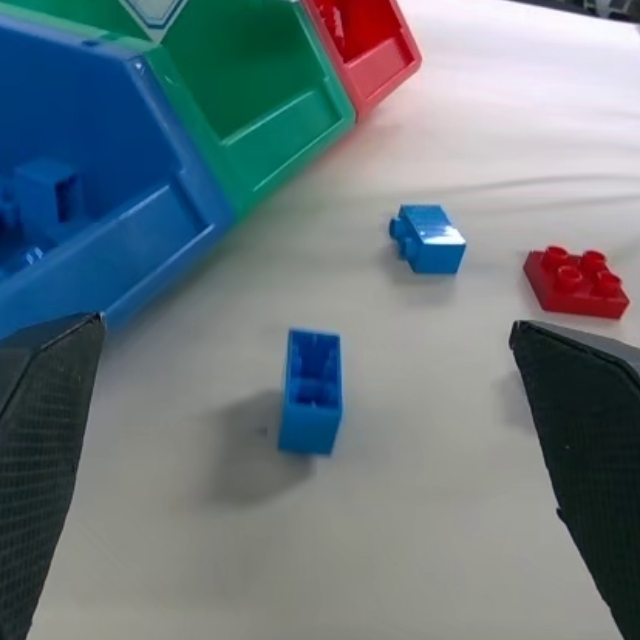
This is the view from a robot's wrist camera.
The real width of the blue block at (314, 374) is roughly 1.6 centimetres.
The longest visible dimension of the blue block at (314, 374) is 3.6 centimetres.
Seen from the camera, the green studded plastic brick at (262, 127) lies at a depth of 24.5 centimetres.
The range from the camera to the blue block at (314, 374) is 18.4 centimetres.
